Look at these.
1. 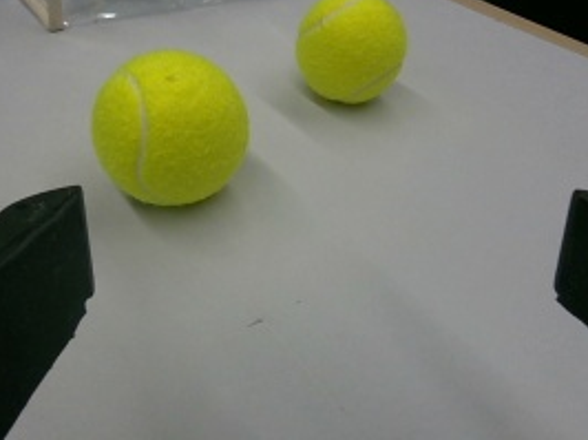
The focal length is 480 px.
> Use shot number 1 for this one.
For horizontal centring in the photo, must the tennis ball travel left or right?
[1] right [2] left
1
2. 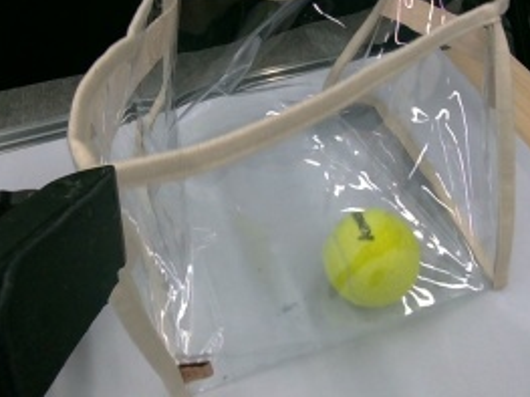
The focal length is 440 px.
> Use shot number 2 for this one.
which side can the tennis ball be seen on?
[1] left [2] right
2
